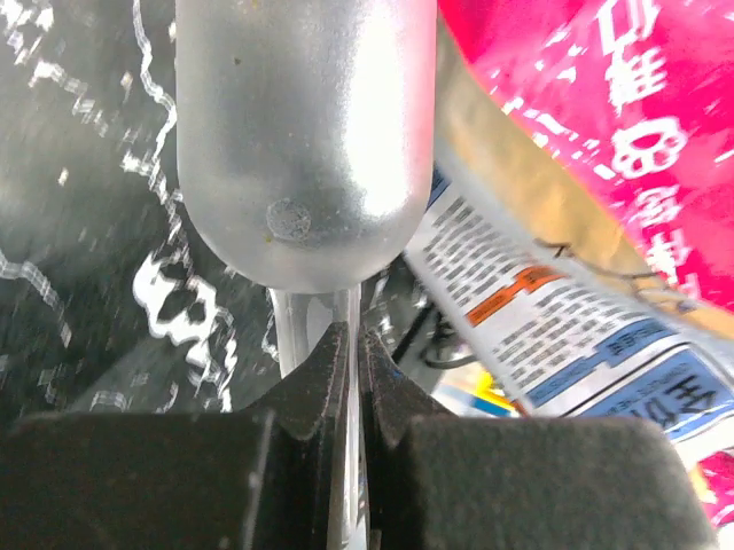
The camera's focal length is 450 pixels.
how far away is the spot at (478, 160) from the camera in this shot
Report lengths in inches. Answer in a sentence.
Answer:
Seen from the camera, the spot at (478, 160) lies at a depth of 6.3 inches.
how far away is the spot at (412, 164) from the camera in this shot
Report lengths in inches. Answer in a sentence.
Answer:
Seen from the camera, the spot at (412, 164) lies at a depth of 4.2 inches.
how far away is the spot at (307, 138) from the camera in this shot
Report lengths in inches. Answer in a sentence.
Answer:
Seen from the camera, the spot at (307, 138) lies at a depth of 3.9 inches.
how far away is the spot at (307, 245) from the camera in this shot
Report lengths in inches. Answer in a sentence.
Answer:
Seen from the camera, the spot at (307, 245) lies at a depth of 4.3 inches.
